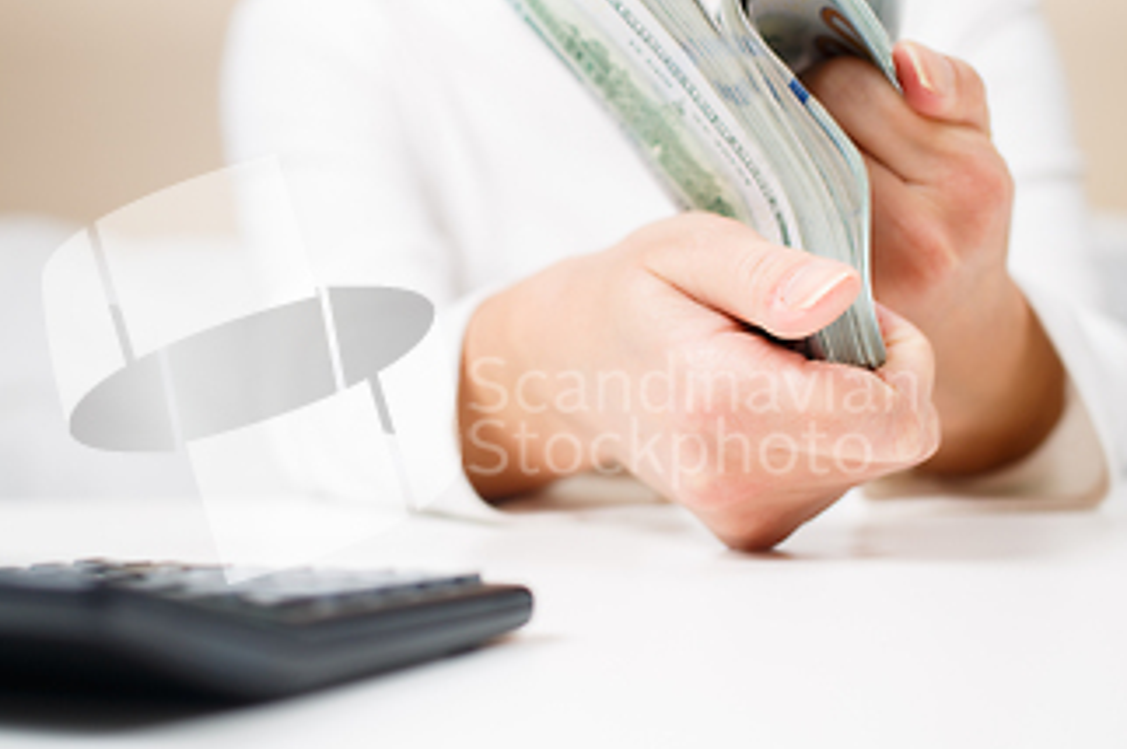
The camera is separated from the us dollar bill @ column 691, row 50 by 32.7 centimeters.
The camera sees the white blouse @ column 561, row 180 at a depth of 68.5 centimeters.
